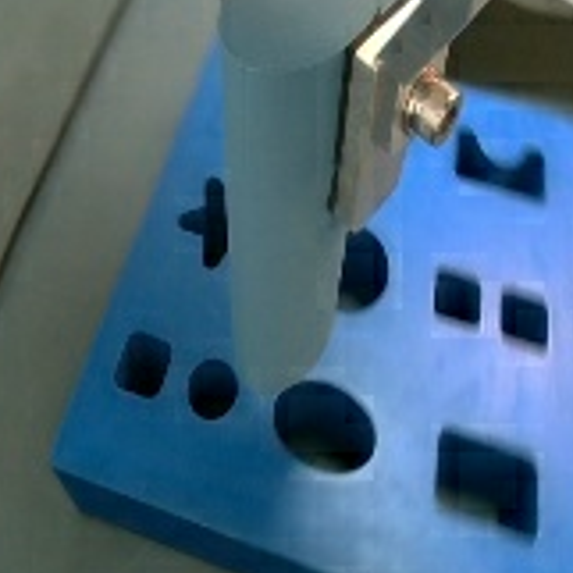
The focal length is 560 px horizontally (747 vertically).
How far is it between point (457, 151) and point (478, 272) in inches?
3.03

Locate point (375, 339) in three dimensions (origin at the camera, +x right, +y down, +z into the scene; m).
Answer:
(0.042, 0.019, 0.267)

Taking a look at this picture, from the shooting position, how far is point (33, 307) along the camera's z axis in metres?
0.323

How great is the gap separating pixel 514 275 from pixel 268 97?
21.5 cm

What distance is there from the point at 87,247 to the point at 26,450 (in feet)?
0.325

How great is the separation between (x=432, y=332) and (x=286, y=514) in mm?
96

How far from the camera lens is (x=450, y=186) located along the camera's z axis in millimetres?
310

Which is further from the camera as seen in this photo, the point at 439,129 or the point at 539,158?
the point at 539,158

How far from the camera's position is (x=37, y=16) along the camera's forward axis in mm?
369

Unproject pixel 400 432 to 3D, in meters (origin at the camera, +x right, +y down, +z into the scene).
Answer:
(0.050, 0.048, 0.249)

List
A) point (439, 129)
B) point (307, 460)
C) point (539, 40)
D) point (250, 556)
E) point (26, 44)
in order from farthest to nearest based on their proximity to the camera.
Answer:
point (539, 40) > point (26, 44) > point (307, 460) > point (250, 556) > point (439, 129)

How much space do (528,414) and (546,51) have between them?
22.9 cm

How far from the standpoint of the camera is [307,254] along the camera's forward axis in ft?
0.466

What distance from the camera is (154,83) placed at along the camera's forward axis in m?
0.406

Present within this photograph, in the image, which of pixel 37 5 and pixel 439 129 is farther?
pixel 37 5

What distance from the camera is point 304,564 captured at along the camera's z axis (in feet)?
0.737

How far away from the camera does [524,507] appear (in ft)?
0.822

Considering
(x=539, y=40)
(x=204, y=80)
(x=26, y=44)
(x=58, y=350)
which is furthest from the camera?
(x=539, y=40)

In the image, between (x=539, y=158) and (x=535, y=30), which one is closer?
(x=539, y=158)

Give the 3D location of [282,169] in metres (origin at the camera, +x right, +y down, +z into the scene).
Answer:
(-0.001, -0.019, 0.122)

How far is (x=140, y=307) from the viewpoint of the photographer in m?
0.269

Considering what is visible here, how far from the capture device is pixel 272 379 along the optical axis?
7.09 inches

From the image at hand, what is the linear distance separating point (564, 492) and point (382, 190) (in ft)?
0.538
